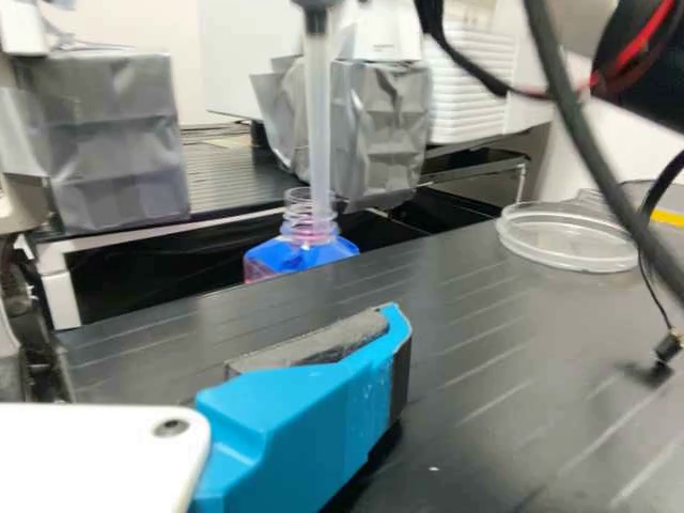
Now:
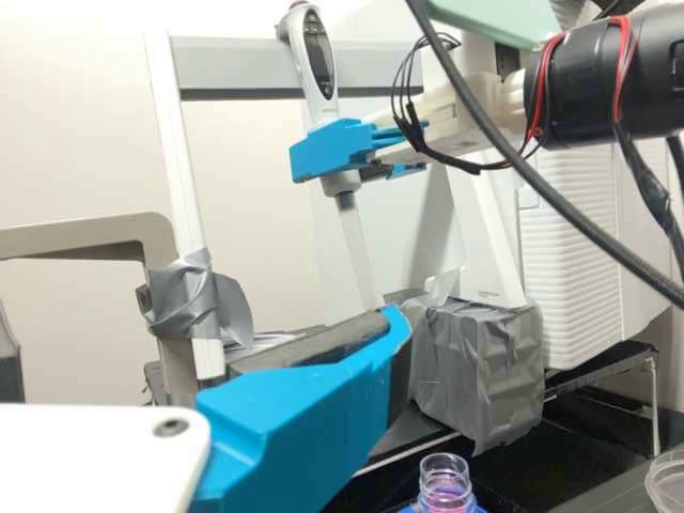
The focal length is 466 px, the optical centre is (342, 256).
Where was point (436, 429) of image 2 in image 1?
hidden
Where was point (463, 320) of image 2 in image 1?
[352, 68]
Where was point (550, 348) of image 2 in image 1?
[435, 121]
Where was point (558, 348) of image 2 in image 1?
[443, 122]
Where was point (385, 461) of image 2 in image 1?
[254, 213]
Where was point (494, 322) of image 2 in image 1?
[384, 71]
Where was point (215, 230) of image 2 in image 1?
out of view
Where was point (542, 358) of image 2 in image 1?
[426, 130]
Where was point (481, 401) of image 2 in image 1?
[359, 159]
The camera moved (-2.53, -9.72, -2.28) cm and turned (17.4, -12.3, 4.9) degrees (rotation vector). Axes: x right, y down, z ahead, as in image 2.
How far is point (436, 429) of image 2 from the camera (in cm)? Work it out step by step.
Same point in image 1: hidden, so can't triangulate
Depth: about 46.8 cm
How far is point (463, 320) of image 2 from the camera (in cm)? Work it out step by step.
Same point in image 1: (352, 68)
Lens distortion: small
Corrected for the turn = (352, 68) rotated by (-17.4, 12.3, -4.9) degrees = (441, 212)
Disparity in y = 212 - 320 = -108 px
Pixels from centre = 212 - 256 = -44 px
Depth = (focal length * move down - pixels from centre * move ahead) / disparity = (466 * (-9.72) - (-44) * (-2.28)) / (-108) = (-4529.52 - 100.32) / (-108) = -4629.84 / (-108) = 42.9 cm
